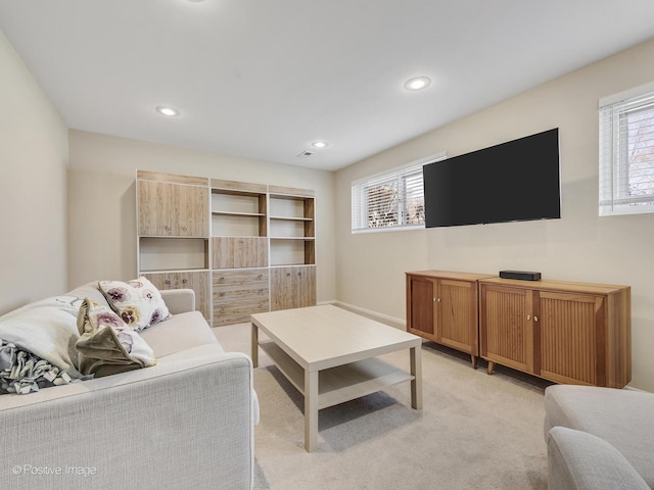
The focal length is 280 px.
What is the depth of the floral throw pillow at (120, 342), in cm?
92.4
